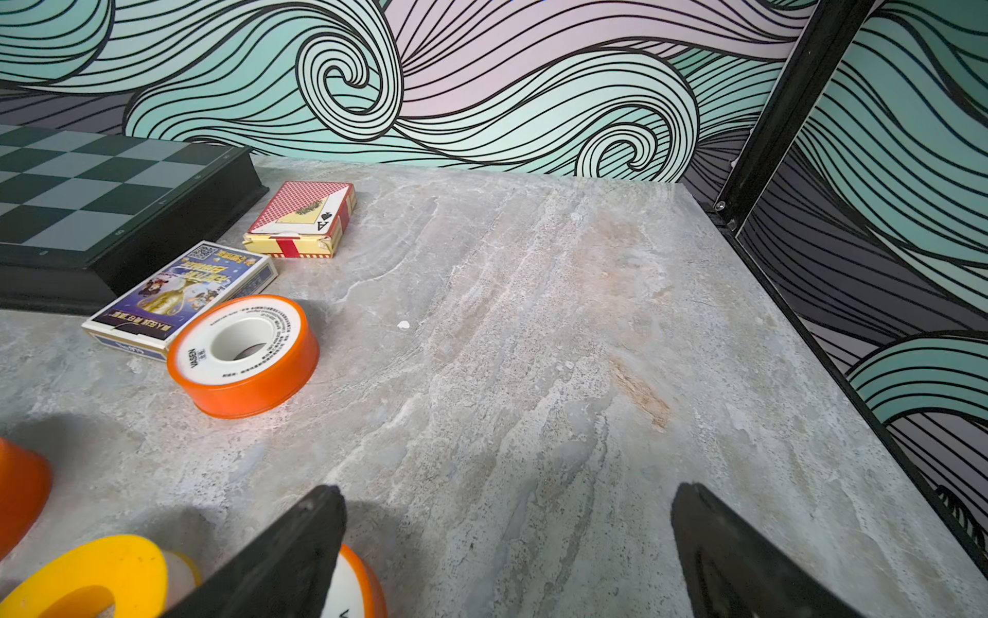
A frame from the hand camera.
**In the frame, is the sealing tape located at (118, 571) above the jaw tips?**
no

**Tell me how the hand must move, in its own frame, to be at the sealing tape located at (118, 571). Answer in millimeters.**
146 left, 55 down, 12 forward

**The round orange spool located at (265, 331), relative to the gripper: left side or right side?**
left

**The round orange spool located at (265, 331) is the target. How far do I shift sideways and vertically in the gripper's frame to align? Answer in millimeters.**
149 left, 23 down

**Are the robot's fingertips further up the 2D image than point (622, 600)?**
yes

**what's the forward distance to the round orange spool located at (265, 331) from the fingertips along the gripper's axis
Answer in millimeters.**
124

